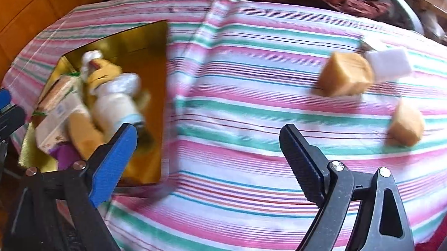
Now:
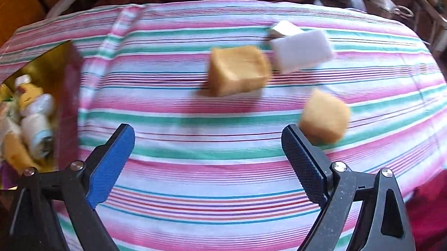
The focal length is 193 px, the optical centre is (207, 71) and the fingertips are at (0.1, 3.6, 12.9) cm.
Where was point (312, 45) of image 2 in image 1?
[398, 60]
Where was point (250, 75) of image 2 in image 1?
[361, 80]
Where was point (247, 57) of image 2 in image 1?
[357, 63]
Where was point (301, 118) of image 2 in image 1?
[392, 123]
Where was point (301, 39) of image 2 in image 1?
[390, 54]
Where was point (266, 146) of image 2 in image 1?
[367, 145]
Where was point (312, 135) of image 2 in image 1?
[397, 138]
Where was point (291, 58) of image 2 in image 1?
[383, 70]
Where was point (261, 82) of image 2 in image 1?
[364, 87]
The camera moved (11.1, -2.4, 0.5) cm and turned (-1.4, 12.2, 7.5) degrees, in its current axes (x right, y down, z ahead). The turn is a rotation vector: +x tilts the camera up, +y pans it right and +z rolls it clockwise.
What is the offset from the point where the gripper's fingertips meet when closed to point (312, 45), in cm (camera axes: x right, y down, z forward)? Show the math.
Same point in image 1: (398, 60)
Lens distortion: too large to triangulate
Depth ≈ 26.5 cm
Right of the camera ≈ 16.4 cm
Down from the camera ≈ -4.1 cm
From the fingertips = (right, down, depth) - fingertips = (16.4, -4.1, 26.5) - (0.1, 3.6, 12.9) = (16.3, -7.7, 13.6) cm
If I closed now, would that point be between the fingertips? no
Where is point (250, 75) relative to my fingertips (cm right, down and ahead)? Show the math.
Same point in image 1: (361, 80)
Lens distortion: too large to triangulate
Depth ≈ 23.7 cm
Right of the camera ≈ 5.4 cm
Down from the camera ≈ 0.6 cm
From the fingertips = (right, down, depth) - fingertips = (5.4, 0.6, 23.7) - (0.1, 3.6, 12.9) = (5.3, -3.0, 10.8) cm
If I closed now, would that point be between the fingertips? no
